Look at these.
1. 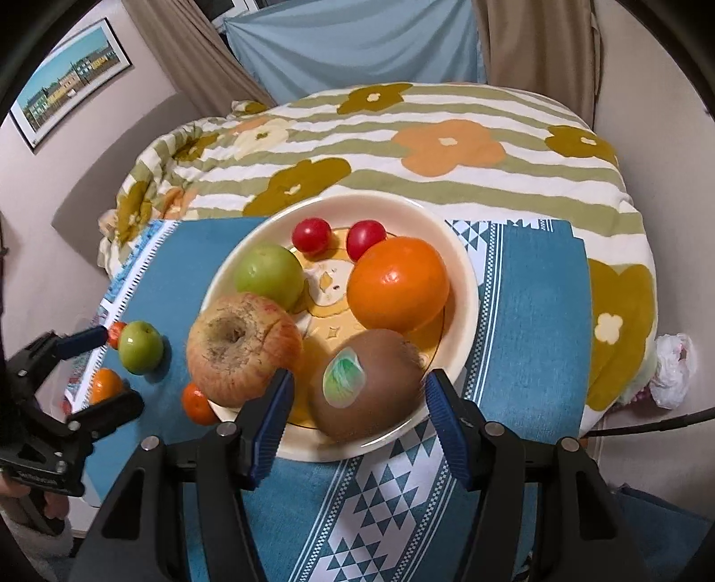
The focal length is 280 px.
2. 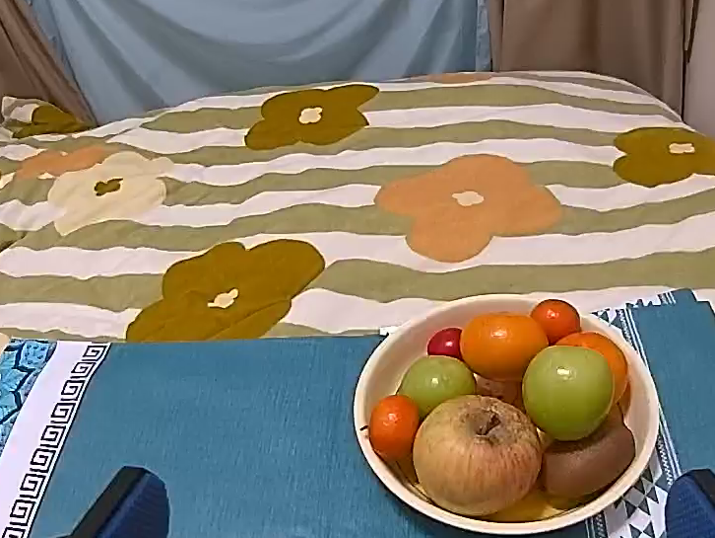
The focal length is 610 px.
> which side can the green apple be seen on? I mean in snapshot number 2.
right
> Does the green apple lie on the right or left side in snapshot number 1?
left
